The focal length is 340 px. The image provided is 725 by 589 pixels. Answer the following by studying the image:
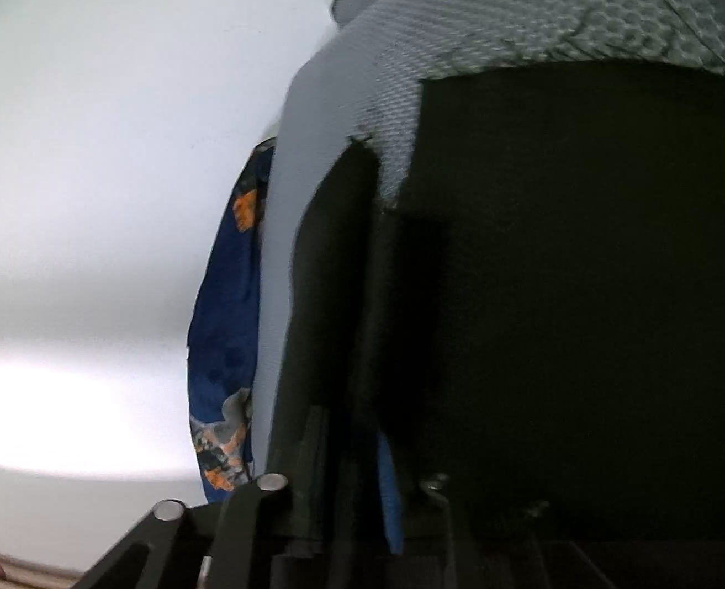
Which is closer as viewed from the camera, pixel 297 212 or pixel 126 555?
pixel 126 555

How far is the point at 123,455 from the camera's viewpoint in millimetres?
592

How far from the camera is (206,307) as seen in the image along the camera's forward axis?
0.485 meters

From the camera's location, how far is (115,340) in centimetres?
50.2

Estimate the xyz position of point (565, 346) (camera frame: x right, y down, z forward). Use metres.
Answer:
(0.057, 0.013, 0.081)

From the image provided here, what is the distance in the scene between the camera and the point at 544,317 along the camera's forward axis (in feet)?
0.286

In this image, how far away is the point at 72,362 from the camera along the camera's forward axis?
1.558 ft

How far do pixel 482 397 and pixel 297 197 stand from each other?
244 millimetres

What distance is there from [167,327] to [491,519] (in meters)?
0.605

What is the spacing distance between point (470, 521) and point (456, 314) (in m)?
0.070

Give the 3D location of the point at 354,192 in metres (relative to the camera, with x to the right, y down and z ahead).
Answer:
(-0.003, -0.046, 0.147)

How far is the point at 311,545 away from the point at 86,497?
1.063 m

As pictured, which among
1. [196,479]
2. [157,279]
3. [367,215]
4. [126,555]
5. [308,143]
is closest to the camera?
[126,555]

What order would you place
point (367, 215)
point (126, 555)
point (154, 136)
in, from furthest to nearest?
point (154, 136)
point (367, 215)
point (126, 555)

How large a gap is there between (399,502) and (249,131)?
1.725 ft

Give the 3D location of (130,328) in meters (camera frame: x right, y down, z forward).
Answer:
(-0.418, 0.052, 0.507)

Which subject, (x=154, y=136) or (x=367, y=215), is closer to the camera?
(x=367, y=215)

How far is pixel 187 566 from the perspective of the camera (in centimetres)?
4.6

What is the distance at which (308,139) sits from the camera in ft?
0.899

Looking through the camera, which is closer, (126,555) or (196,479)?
(126,555)

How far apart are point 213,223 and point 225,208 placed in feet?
0.162

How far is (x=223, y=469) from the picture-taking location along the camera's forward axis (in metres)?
0.592

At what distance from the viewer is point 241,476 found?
609 millimetres
